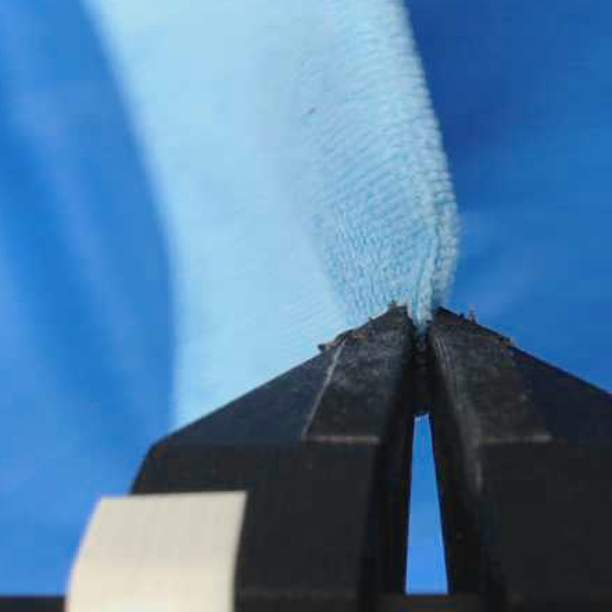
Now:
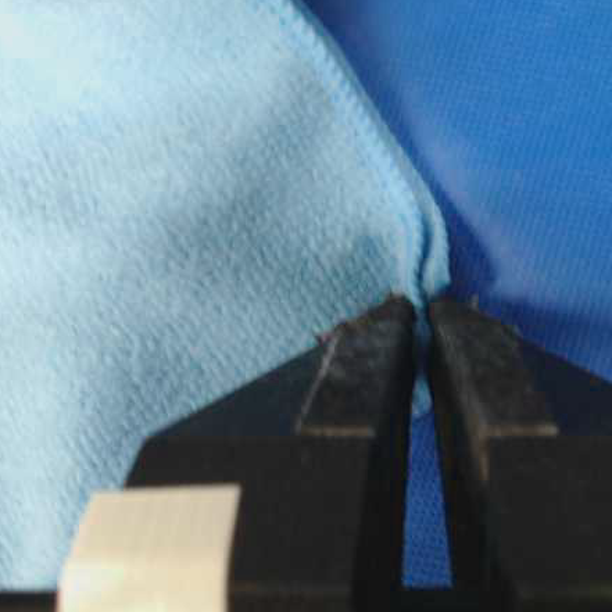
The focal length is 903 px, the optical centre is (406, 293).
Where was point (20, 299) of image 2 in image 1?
out of view
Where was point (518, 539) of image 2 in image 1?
on the gripper
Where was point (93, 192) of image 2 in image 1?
out of view
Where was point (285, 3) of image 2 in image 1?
out of view
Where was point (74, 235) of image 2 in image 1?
out of view
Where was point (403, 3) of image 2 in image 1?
out of view
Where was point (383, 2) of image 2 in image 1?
out of view
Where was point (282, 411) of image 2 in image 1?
on the gripper
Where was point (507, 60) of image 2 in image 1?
out of view
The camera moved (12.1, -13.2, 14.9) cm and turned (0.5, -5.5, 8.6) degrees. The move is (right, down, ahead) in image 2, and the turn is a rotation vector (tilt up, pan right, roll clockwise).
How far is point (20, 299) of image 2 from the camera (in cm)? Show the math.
In image 1: out of view, so can't triangulate
Depth by eye ≈ 16.8 cm
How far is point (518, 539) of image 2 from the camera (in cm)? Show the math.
In image 1: it moves with the camera, so can't triangulate
Depth by eye ≈ 7.3 cm
